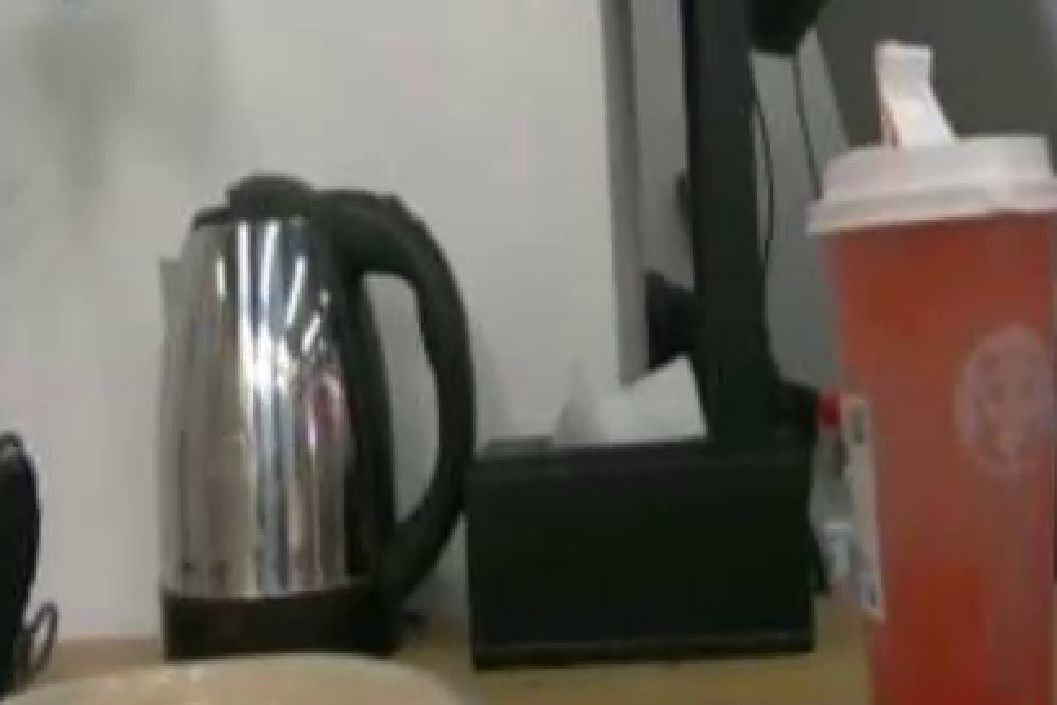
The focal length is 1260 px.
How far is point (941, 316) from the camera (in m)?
0.409
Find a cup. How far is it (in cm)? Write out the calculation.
Location: (934, 228)
Edges: (846, 465), (1055, 469)
Size in the image = √((1055 − 846)² + (469 − 465)²) = 209 px
True size ≈ 6.6 cm
Depth = focal length × true size / size in the image = 1260 × 6.6 / 209 = 39.8 cm
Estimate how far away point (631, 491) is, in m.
0.738
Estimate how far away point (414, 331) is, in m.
0.908
